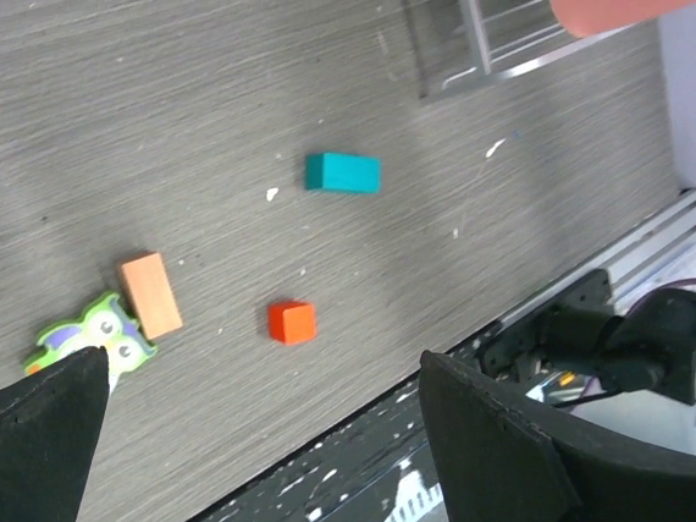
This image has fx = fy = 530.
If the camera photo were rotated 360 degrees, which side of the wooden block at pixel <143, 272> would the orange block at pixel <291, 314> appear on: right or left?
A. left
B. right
B
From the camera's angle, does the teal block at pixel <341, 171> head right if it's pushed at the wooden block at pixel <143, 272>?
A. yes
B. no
B
